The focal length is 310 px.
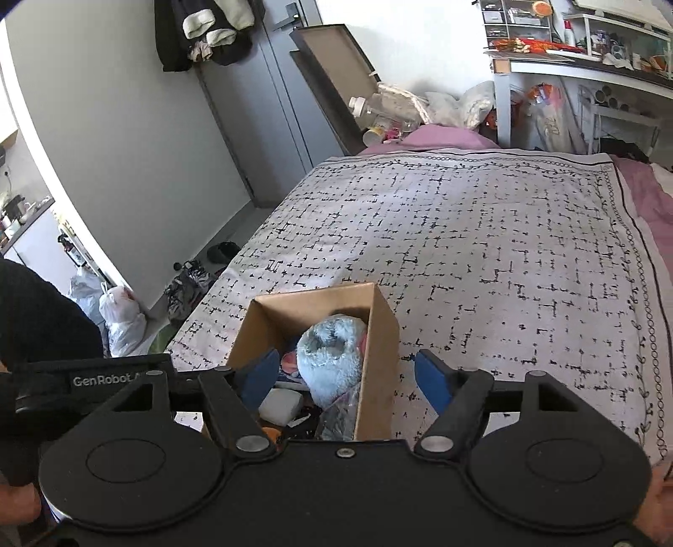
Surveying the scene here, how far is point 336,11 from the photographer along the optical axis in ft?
2.881

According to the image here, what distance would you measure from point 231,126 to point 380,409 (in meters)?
1.667

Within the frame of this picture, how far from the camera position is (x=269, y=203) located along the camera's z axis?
175.6 centimetres

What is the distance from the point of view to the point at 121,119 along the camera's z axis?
38.11 inches

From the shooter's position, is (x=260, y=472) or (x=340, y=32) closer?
(x=260, y=472)

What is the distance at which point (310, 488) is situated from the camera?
0.045 m

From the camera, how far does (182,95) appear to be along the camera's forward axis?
1226mm

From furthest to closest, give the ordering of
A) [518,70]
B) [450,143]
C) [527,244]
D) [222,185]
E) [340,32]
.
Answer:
[222,185] > [340,32] > [450,143] > [518,70] > [527,244]

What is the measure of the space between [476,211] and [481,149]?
12.62 inches

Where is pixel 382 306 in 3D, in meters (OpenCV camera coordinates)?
(0.036, 0.027, 0.304)

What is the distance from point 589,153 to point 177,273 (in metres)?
1.788

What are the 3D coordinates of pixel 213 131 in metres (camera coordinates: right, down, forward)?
(-0.714, -0.794, 1.466)

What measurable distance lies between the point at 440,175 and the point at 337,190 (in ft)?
0.736

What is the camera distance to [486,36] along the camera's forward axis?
66.0 cm

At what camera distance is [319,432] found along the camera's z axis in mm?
234

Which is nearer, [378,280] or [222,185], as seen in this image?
[378,280]

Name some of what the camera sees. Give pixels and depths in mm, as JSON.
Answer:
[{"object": "white soft block", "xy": [280, 406], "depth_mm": 316}, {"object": "fluffy light-blue soft toy", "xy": [329, 358], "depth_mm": 286}, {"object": "open cardboard box", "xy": [381, 337], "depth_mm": 281}, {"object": "white black-patterned blanket", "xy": [484, 253], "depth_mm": 407}]

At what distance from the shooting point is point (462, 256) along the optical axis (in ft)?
1.358
